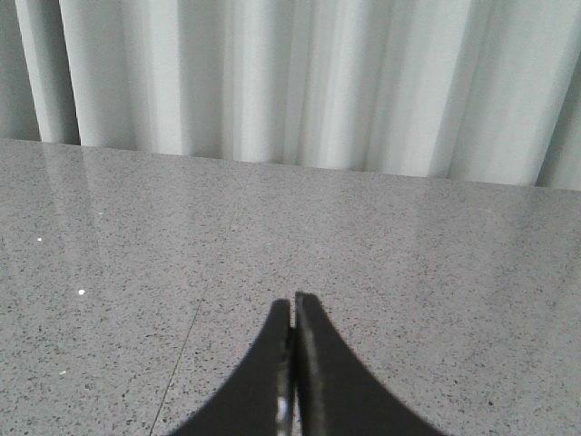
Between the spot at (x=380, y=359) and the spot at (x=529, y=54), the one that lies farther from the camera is the spot at (x=529, y=54).
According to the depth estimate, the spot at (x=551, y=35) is 61.0 cm from the camera.
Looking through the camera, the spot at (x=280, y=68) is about 65.1 cm away.
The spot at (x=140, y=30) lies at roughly 64.5 cm from the camera.
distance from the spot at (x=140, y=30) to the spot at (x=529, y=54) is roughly 55.0 cm
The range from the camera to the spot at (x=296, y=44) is 64.5 cm.
